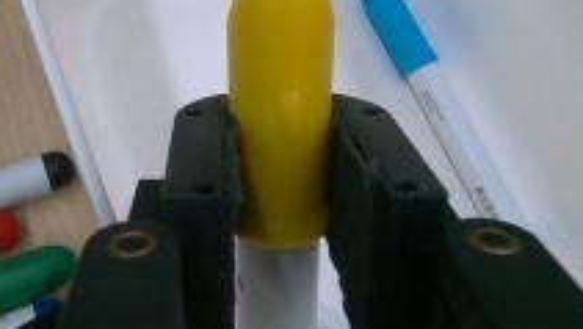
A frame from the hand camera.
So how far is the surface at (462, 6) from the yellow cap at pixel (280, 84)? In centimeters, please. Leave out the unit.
18.8
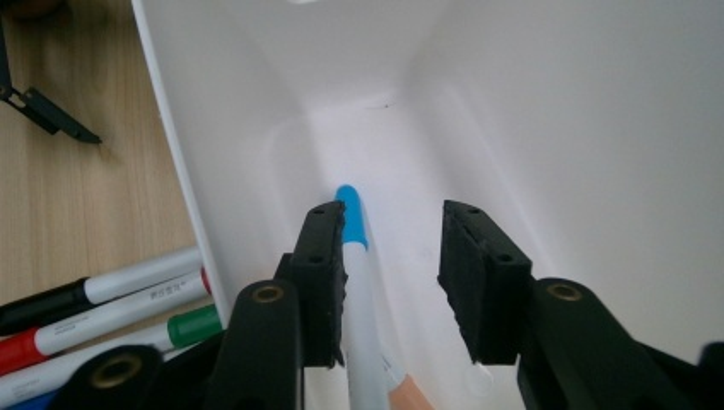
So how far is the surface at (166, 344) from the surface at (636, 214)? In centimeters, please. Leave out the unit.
24.5
